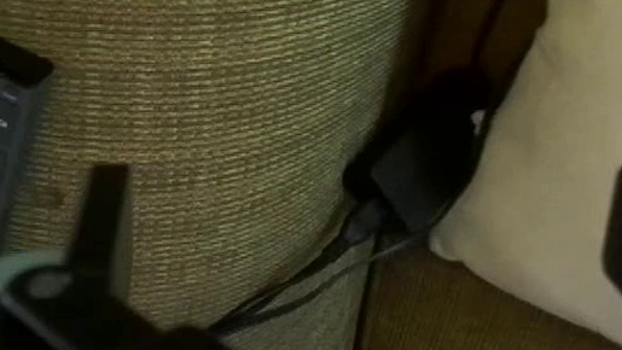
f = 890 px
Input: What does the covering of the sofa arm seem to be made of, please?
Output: Woven fabric
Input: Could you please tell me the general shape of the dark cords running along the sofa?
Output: They are long, thin and gently curved.
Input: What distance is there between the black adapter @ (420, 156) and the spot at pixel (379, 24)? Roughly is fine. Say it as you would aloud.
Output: Three inches.
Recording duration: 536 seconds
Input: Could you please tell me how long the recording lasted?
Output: 536 seconds
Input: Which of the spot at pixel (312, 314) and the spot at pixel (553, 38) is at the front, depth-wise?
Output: The spot at pixel (553, 38).
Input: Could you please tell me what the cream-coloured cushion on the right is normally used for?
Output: It is normally used for resting or leaning on comfortably.
